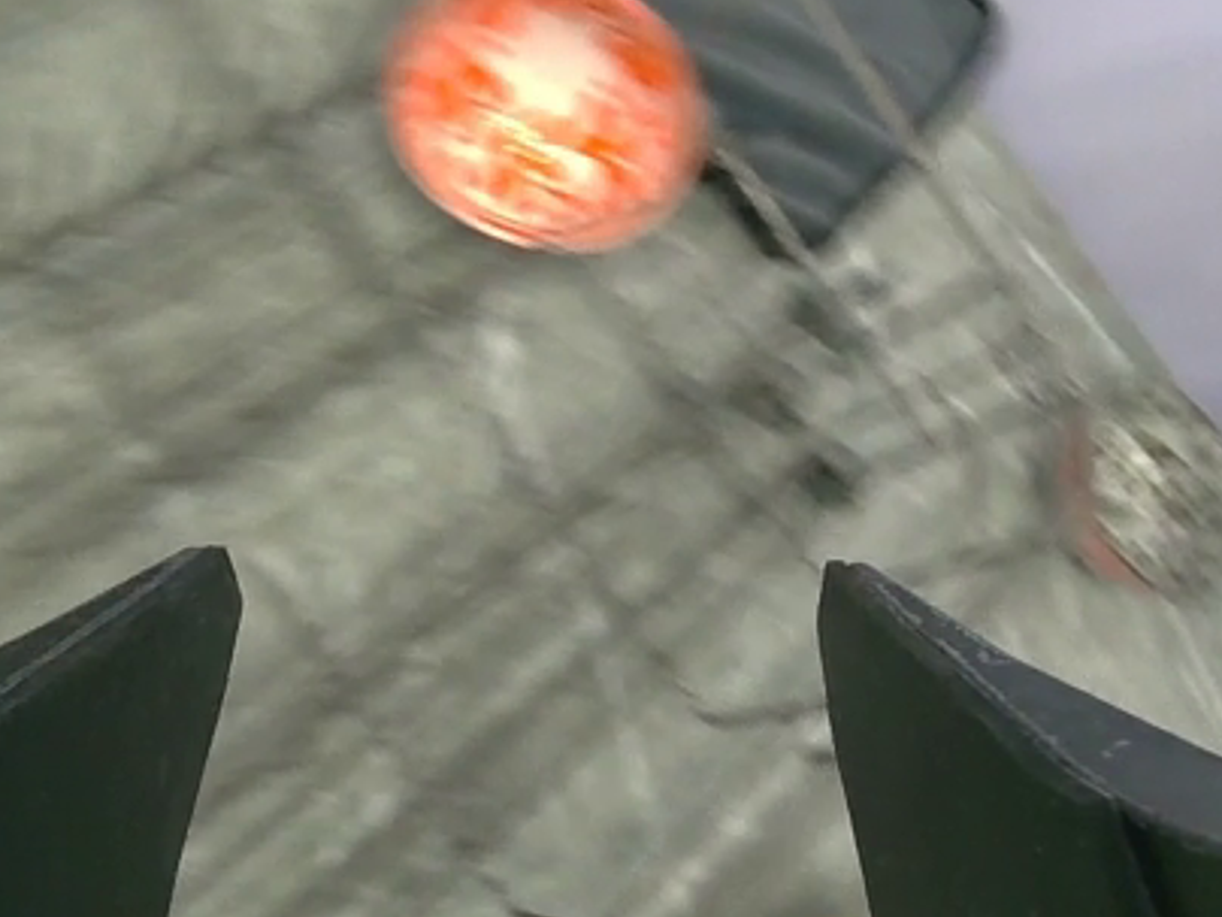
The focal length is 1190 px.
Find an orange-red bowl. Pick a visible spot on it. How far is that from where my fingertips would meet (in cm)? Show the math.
Where the fingertips would meet: pixel (523, 584), depth ≈ 14.9 cm
Orange-red bowl: pixel (542, 104), depth ≈ 49.1 cm
Forward = object depth − fingertip depth = 49.1 − 14.9 = 34.2 cm
Right of the fingertips ≈ -0.6 cm
Down from the fingertips ≈ -15.8 cm
Total distance = √(forward² + right² + down²) = √(34.2² + (-0.6)² + (-15.8)²) = 37.7 cm
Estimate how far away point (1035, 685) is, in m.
0.102
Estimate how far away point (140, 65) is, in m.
0.491
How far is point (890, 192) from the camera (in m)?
0.660
